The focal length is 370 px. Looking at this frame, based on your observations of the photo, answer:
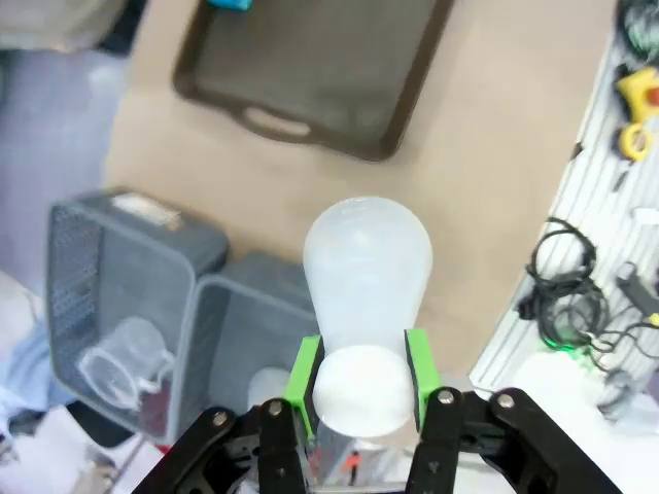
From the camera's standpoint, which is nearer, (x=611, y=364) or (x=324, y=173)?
(x=324, y=173)

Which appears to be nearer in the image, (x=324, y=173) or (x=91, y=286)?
(x=324, y=173)

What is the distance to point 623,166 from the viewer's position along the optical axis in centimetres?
51.0

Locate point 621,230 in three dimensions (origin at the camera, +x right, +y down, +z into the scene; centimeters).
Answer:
(53.6, -4.2, 54.6)

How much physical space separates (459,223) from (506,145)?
11.4cm

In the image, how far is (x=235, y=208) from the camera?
1.540ft

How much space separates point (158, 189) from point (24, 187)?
71.89 inches

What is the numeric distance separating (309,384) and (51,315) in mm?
489

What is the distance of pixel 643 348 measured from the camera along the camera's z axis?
600 mm

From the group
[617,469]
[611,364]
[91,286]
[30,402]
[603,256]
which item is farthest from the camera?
[30,402]

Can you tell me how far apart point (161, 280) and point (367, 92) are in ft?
1.250

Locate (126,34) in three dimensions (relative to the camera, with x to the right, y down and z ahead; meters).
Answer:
(-0.394, -0.419, 0.553)

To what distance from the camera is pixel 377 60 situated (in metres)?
0.393

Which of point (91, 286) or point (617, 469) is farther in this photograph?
point (91, 286)

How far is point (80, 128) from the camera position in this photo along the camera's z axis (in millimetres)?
1405

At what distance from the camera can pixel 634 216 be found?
52.0cm

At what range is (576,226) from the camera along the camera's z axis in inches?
21.92

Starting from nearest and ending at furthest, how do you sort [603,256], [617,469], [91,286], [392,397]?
1. [392,397]
2. [617,469]
3. [91,286]
4. [603,256]

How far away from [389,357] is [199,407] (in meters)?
0.516

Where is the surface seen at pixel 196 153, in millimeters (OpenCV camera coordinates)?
(-175, -128, 452)

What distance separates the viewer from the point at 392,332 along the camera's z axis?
0.148m

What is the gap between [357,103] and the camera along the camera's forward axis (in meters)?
0.411

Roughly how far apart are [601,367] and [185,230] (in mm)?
734
